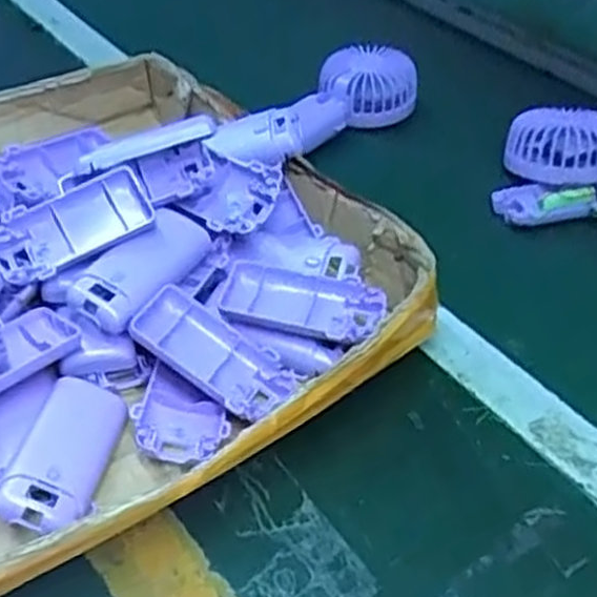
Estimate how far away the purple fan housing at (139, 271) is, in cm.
46.8
